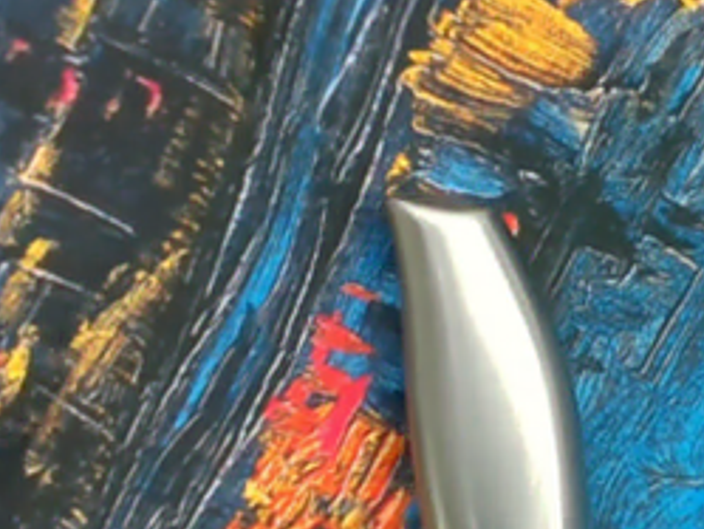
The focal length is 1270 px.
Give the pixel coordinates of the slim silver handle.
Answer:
[496, 482]

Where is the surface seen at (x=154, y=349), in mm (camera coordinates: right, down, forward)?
(-40, 17, 270)

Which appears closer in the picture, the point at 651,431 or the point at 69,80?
the point at 651,431

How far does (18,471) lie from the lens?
10.75 inches

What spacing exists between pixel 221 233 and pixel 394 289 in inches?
1.46

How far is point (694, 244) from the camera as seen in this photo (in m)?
0.254

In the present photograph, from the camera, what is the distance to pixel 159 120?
0.271 meters

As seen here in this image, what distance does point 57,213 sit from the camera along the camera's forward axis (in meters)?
0.274

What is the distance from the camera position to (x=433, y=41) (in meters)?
0.263

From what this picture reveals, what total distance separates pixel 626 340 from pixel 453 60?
0.221 ft

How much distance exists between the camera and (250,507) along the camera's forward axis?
26.6 centimetres

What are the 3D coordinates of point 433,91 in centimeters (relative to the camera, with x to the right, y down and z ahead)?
(1.7, -3.5, 26.3)

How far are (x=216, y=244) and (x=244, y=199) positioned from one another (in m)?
0.011

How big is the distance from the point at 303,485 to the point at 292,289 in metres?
0.040

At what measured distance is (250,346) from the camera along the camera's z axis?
10.50 inches

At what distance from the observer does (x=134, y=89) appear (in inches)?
10.72
